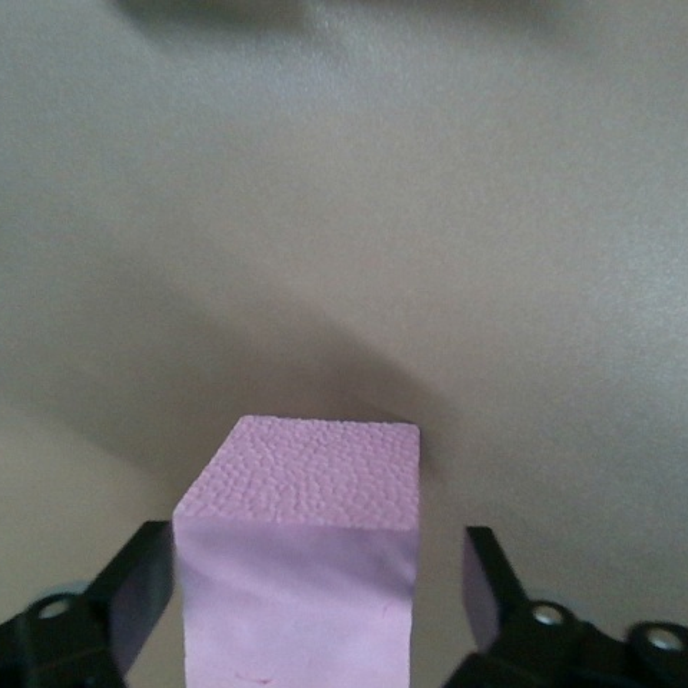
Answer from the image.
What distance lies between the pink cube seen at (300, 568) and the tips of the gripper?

1.3 in.

